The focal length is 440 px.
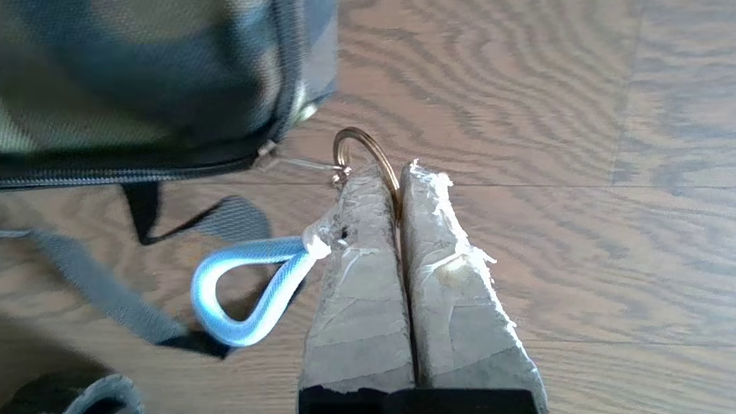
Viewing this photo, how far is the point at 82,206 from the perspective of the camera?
1.160 feet

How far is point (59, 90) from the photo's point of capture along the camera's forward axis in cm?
15.0

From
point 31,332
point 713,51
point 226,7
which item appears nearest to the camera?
point 226,7

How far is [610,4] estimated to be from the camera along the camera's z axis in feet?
0.959

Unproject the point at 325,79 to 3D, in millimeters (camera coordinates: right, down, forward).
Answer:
(-28, -83, 288)

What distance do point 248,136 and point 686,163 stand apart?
0.314 m

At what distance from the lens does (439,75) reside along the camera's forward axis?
1.019ft

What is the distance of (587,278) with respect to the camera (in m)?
0.350

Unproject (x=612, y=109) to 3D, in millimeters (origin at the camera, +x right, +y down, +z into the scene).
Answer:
(170, -68, 311)

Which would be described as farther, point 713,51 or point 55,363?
point 55,363

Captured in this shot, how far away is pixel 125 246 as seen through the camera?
1.188 feet

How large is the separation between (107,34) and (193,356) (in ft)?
1.053

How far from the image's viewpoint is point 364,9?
0.300 metres

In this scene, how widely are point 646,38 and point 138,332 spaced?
45.5 cm

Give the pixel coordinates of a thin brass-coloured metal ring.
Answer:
(364,155)

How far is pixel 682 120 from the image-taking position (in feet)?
1.021

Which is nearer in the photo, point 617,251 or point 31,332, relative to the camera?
point 617,251

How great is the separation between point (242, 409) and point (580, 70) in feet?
1.294
